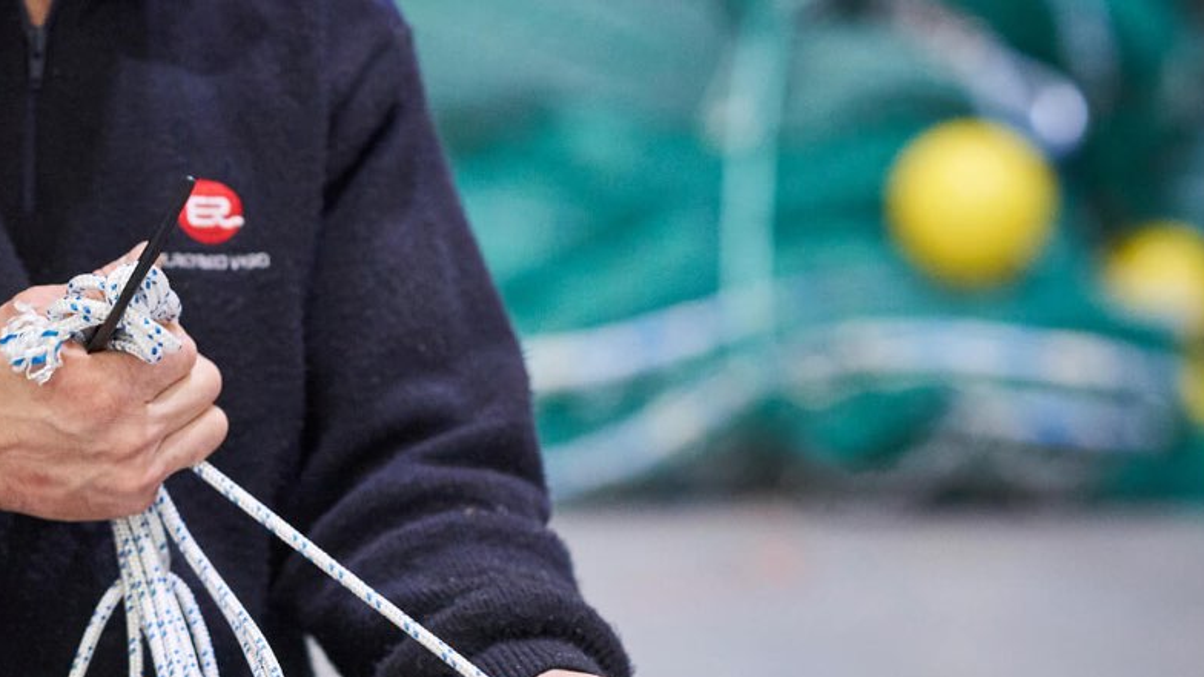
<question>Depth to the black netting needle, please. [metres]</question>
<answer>1.30 m</answer>
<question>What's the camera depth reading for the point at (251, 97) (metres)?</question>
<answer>1.58 m</answer>
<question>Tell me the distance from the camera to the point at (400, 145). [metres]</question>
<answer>1.64 m</answer>
